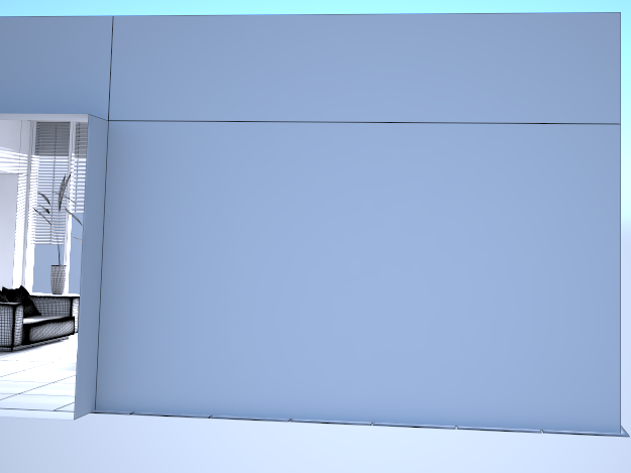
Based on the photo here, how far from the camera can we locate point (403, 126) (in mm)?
6612

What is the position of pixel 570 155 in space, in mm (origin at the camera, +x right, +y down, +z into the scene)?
(1870, -587, 6390)

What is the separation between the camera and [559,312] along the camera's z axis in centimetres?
640

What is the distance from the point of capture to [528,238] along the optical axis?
6.44 m

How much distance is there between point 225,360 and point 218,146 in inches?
63.8

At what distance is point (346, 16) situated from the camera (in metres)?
6.69

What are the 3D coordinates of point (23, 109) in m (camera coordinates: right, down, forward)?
(-2.30, -1.01, 7.14)

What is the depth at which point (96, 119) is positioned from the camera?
681 centimetres

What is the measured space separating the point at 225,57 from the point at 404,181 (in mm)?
1686

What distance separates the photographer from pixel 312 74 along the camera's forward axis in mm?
6739

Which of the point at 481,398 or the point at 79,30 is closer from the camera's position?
the point at 481,398

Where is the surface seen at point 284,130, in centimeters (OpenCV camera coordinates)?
(-24, -81, 677)

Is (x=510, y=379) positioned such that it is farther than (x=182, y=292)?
No

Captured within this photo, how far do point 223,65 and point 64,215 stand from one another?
7.66 m

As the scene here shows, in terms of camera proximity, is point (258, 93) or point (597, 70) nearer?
point (597, 70)

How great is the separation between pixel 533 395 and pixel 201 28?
3.73 m

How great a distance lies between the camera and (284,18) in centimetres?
678

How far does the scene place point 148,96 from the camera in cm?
697

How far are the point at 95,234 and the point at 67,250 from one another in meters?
7.11

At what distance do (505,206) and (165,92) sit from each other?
2.76 metres

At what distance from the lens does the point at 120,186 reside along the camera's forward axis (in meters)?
6.99
